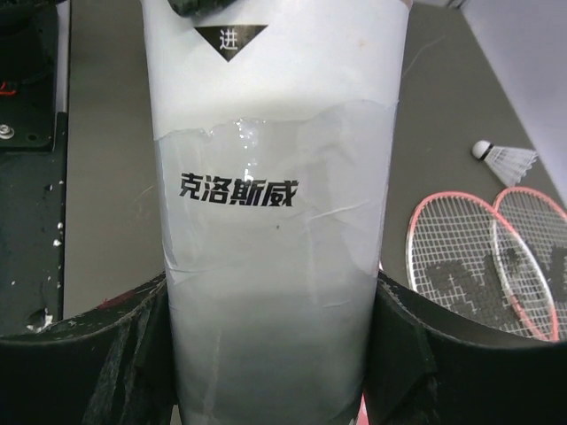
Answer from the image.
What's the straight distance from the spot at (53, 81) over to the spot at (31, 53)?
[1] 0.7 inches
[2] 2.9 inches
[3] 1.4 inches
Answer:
3
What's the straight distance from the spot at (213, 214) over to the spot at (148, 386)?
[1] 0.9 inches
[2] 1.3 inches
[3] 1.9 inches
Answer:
3
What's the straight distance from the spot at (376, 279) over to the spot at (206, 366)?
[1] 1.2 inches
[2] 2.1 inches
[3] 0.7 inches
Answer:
2
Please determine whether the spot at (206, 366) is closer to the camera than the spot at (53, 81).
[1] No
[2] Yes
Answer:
2
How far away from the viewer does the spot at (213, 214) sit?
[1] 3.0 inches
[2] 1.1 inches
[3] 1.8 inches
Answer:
1
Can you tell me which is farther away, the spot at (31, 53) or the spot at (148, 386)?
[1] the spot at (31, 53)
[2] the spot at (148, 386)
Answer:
1
